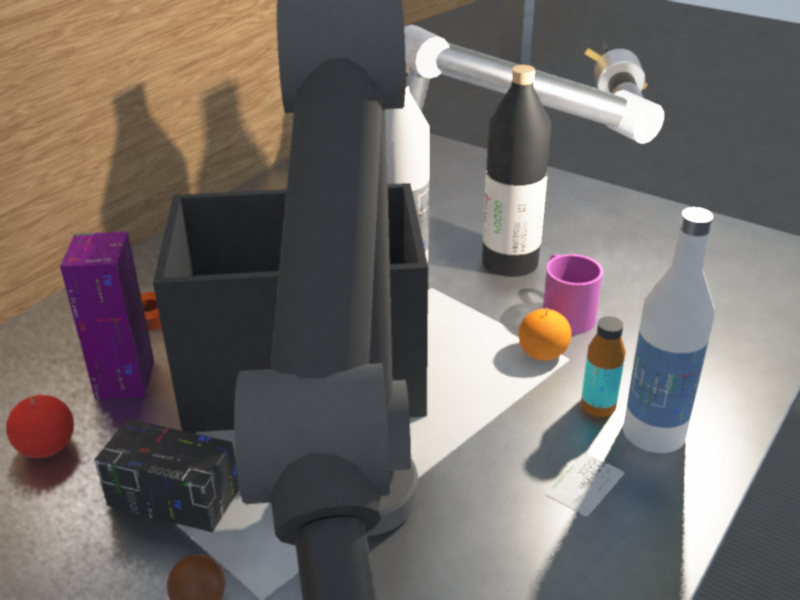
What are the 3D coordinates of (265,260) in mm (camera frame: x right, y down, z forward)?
(-177, -52, 1219)

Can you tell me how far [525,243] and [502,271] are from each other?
0.06 meters

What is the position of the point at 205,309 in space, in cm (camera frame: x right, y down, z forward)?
(-21.6, 1.1, 102.5)

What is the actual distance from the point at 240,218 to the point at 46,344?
0.34 m

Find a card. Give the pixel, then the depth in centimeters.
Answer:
(585, 484), 105.2 centimeters

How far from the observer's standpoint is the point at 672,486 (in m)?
1.05

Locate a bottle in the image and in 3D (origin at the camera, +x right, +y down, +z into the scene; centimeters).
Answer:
(515, 179), at (16.4, -17.1, 131.0)

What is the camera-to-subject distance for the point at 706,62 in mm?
4465

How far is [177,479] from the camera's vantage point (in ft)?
3.16

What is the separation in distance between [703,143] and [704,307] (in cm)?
295.9

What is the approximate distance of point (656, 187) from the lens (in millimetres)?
3432

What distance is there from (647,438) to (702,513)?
10.9cm

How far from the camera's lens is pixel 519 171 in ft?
4.27

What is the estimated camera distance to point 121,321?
111.5 centimetres

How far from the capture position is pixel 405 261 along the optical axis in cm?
121.8

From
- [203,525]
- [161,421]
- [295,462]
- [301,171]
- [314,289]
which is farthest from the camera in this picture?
[161,421]

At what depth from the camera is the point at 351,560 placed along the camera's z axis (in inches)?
23.31

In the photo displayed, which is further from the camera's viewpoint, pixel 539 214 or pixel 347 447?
pixel 539 214

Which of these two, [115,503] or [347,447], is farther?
[115,503]
